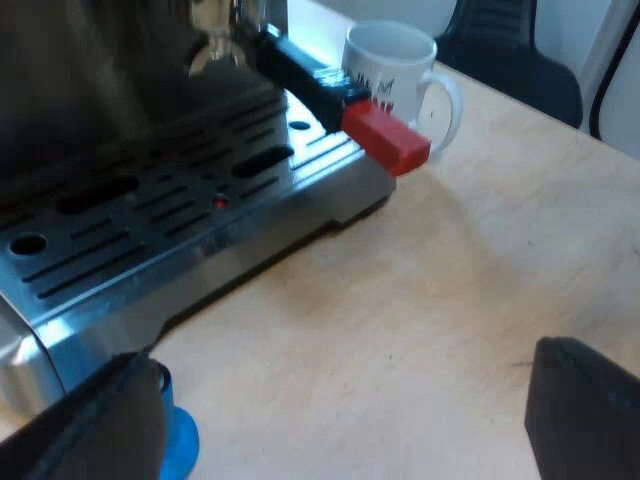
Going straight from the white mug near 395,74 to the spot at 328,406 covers 0.290 metres.
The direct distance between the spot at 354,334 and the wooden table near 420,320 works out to 0.051 metres.
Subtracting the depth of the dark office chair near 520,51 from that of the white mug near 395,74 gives -0.603 metres.
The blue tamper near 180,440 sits 0.316 metres from the camera.
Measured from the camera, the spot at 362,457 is 0.344 metres away.
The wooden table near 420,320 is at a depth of 0.426 metres.
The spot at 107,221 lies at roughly 0.373 metres from the camera.
